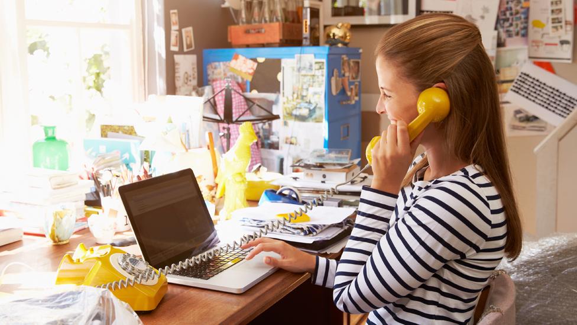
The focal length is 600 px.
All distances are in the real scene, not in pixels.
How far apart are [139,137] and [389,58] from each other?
4.10ft

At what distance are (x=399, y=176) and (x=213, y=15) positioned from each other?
2089 mm

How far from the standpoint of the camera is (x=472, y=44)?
1.19 metres

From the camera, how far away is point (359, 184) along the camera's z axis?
2.08 meters

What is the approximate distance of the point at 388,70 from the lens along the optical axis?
123cm

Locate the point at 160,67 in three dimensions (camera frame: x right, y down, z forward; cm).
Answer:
(-58, -43, 273)

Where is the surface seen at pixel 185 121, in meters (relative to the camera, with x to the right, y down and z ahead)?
(-0.37, -0.15, 2.18)

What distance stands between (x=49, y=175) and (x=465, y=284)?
1.26 metres

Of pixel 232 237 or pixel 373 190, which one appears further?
pixel 232 237

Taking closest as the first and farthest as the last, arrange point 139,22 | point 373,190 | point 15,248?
point 373,190, point 15,248, point 139,22

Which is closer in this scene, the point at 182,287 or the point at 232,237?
the point at 182,287

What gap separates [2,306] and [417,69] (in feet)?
2.79

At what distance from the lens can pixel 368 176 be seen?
2.21 metres

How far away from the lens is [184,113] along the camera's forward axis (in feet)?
7.19

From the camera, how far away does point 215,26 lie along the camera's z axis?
10.1 ft

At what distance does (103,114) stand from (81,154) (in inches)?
7.8

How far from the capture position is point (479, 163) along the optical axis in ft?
3.91

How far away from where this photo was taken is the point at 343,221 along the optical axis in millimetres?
1727

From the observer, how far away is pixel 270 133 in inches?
112

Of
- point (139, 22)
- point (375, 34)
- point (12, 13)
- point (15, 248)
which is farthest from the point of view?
point (375, 34)

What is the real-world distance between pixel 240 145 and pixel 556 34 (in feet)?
6.64

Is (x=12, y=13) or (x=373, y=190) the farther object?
(x=12, y=13)

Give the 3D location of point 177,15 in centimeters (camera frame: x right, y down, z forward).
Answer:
(-51, -68, 277)
